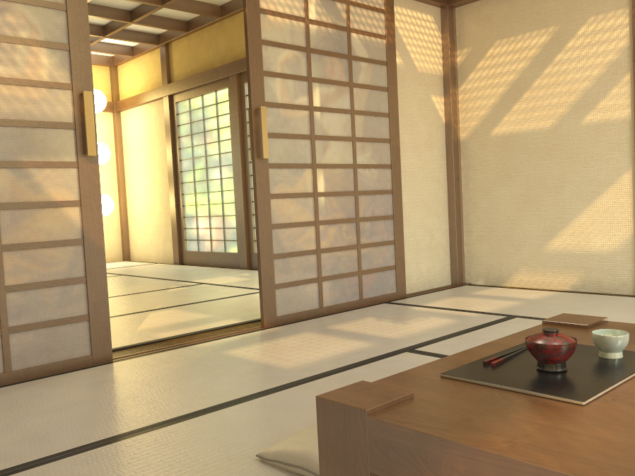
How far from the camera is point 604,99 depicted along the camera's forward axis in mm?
4245

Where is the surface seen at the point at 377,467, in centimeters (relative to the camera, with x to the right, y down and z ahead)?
(10, 39, 107)

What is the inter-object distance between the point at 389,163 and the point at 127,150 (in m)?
5.89

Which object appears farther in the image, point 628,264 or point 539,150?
point 539,150

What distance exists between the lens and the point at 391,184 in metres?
4.48

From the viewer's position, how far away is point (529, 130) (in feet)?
15.3

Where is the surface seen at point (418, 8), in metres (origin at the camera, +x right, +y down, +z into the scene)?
(0.78, -1.77, 4.84)

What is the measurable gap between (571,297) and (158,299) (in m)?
3.11

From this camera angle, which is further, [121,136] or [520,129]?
[121,136]

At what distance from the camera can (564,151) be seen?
4.47m

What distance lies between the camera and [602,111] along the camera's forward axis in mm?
4266

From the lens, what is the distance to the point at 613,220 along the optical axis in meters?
4.26

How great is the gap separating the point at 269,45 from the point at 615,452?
3.25 meters

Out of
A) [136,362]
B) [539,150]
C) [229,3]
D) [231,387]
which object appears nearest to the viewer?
[231,387]

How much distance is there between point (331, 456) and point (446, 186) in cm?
416

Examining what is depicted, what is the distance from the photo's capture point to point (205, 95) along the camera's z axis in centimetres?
772

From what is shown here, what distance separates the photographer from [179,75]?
8.07 metres

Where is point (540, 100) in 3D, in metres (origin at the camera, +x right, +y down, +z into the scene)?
(1.63, -1.01, 4.58)

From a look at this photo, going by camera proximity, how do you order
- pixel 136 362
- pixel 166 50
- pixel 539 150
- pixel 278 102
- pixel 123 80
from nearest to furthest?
pixel 136 362
pixel 278 102
pixel 539 150
pixel 166 50
pixel 123 80

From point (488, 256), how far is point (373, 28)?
1.98 m

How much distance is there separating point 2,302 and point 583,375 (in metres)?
2.40

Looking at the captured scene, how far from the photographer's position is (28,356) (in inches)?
110

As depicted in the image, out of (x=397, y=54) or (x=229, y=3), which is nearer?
(x=397, y=54)
